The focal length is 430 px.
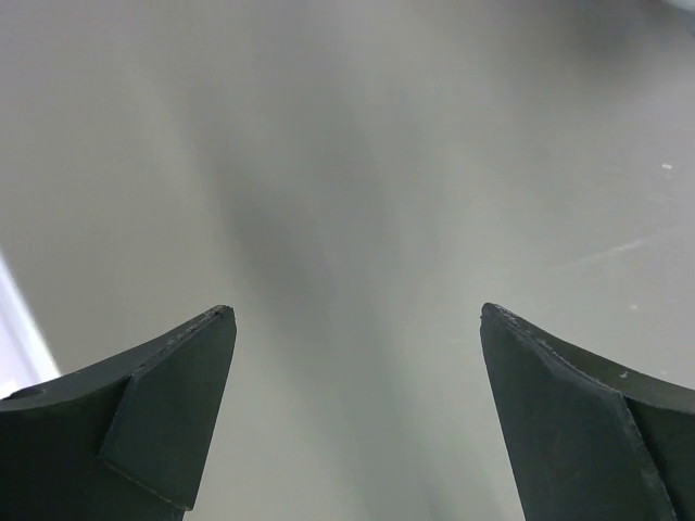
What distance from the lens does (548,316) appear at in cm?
29.1

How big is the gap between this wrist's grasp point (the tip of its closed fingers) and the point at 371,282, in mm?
149

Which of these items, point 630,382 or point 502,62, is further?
point 502,62

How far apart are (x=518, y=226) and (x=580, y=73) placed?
0.102 m

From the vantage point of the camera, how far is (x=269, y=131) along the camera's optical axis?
0.941 ft

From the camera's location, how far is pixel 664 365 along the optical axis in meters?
0.289

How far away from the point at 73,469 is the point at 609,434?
0.089 m

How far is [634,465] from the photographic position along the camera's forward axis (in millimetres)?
66

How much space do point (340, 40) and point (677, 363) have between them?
1.027 ft

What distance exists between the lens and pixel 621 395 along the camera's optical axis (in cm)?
7.1

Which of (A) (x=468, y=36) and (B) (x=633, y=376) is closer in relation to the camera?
(B) (x=633, y=376)

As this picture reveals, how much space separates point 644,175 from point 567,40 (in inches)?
3.89

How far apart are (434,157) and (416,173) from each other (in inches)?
0.61

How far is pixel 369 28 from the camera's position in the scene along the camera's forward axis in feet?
0.891

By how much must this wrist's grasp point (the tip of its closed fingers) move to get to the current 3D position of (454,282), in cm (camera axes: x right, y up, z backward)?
(6.9, 0.4, -14.3)

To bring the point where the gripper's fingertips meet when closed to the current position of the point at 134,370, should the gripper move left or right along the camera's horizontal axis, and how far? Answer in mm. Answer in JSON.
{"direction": "left", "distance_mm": 47}

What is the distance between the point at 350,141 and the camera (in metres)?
0.284

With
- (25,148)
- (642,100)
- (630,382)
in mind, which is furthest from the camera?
(25,148)

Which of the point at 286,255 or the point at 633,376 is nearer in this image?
the point at 633,376

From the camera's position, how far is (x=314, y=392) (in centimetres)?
31.3

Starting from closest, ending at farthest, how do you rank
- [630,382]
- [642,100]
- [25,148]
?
[630,382] < [642,100] < [25,148]

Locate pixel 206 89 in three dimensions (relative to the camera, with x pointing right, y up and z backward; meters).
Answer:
(-0.099, 0.116, -0.286)

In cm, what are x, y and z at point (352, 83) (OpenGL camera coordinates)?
(0.0, 11.7, -27.8)

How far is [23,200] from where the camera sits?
30.5 centimetres

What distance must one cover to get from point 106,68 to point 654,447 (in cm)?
34.9

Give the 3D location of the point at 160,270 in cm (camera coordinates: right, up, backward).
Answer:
(-14.0, -0.7, -30.7)

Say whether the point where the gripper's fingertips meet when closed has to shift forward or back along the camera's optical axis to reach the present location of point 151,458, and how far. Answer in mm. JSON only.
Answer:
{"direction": "back", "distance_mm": 58}
